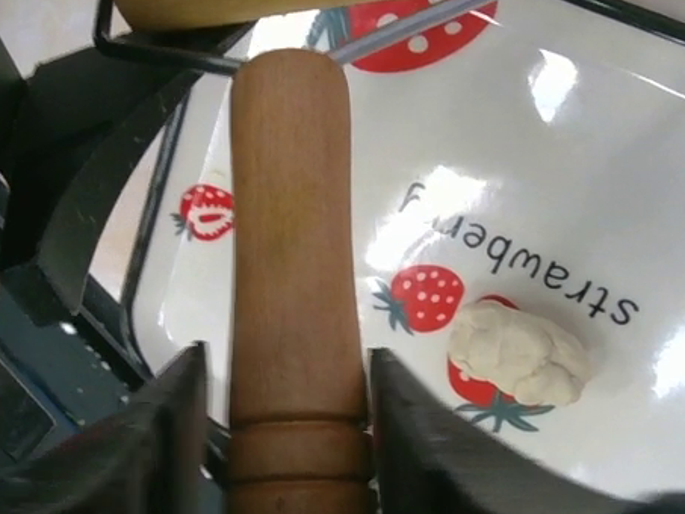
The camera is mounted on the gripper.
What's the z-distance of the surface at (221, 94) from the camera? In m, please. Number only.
0.322
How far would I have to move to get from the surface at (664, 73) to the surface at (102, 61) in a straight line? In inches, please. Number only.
7.8
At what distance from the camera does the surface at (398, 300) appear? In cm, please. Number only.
31.1
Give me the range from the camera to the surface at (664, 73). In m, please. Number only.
0.245
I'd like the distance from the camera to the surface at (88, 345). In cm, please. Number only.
40.9
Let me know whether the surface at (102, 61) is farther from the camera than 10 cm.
Yes
